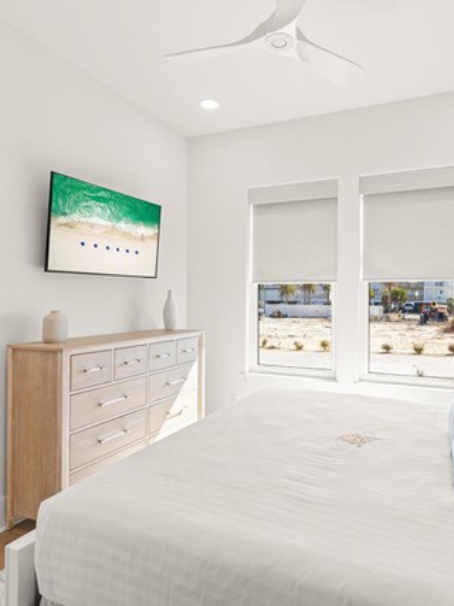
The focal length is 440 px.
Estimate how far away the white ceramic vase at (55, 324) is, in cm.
261.1
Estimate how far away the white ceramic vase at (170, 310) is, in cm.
366.6
